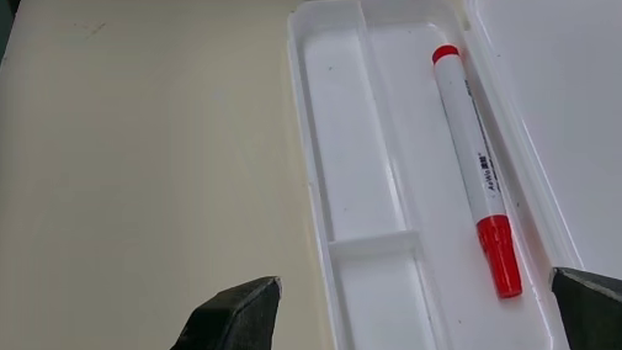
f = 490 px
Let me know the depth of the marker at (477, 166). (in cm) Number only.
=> 20.4
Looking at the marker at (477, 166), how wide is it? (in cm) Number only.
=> 1.3
